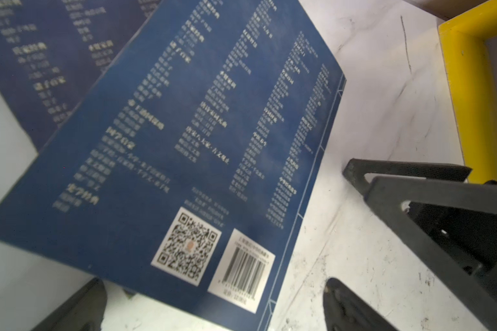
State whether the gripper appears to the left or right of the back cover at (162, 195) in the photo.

right

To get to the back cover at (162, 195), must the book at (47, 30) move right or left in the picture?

right

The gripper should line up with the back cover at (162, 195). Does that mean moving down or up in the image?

up

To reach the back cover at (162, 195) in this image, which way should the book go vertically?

down

